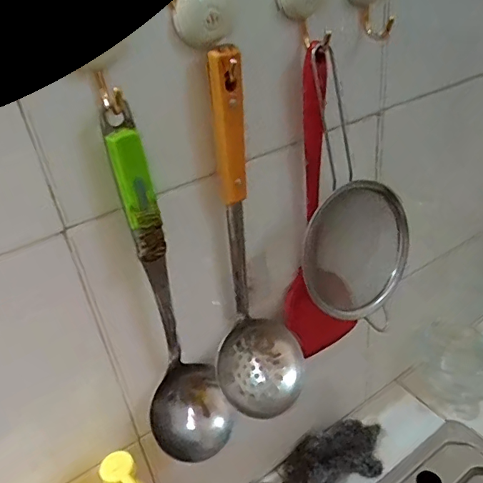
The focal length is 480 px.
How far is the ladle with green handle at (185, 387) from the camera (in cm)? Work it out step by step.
Edges: (101, 109), (215, 455)
True span ≈ 29.9 cm
Apparent span = √((215 − 101)² + (455 − 109)²) = 364 px
Distance = focal length × true span / apparent span = 480 × 29.9 / 364 = 39.4 cm
